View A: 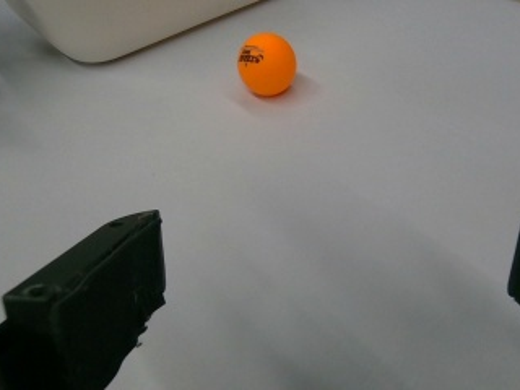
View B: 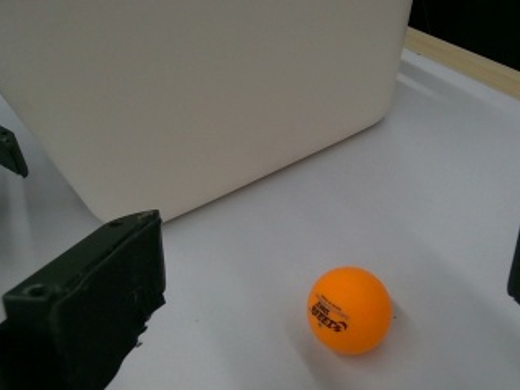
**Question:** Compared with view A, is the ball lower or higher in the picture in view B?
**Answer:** lower

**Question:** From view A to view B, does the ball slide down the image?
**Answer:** yes

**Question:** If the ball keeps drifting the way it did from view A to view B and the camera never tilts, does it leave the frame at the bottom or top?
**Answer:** bottom

